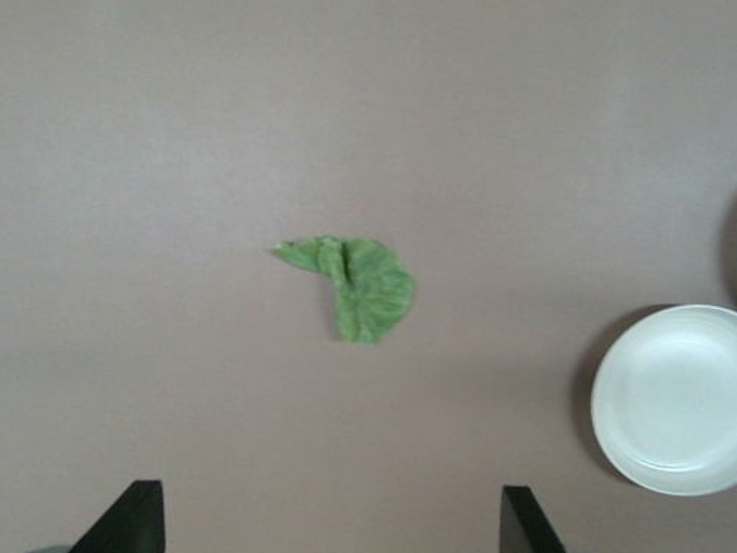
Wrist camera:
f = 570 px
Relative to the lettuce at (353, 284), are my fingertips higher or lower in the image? lower
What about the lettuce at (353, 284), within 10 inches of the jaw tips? no
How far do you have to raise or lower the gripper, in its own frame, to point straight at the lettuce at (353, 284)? up: 1.5 inches
